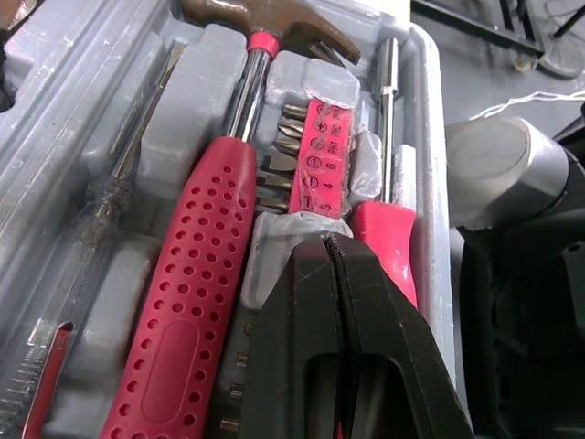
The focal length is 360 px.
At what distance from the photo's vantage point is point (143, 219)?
0.350 feet

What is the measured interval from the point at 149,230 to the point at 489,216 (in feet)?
0.84

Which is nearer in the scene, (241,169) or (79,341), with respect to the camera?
(79,341)

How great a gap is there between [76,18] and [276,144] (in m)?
0.07

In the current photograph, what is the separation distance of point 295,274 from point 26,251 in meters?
0.07

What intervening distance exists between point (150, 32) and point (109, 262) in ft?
0.26

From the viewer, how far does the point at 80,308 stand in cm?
8.6

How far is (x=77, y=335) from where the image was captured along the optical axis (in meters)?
0.08

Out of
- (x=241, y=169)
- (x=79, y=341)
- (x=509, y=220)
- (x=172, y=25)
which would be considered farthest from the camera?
(x=509, y=220)

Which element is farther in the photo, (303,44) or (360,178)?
(303,44)

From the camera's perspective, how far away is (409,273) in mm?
107

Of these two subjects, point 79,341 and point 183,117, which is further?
point 183,117

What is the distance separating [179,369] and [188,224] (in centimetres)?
3.5

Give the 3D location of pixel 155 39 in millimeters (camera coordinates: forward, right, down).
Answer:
(119, -45, -59)

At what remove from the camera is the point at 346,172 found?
0.12m

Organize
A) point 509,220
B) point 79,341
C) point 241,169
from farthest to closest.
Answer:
point 509,220, point 241,169, point 79,341

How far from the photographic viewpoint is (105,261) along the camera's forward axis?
0.304 feet

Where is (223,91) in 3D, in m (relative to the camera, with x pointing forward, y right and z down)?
(0.118, -0.023, -0.041)

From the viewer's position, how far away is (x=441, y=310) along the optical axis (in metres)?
0.10

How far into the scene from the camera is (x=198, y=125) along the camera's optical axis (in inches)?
4.46

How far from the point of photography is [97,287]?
0.09 meters

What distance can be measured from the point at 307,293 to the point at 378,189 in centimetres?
6.5

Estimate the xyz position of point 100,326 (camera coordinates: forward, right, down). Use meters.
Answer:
(0.082, -0.044, 0.025)
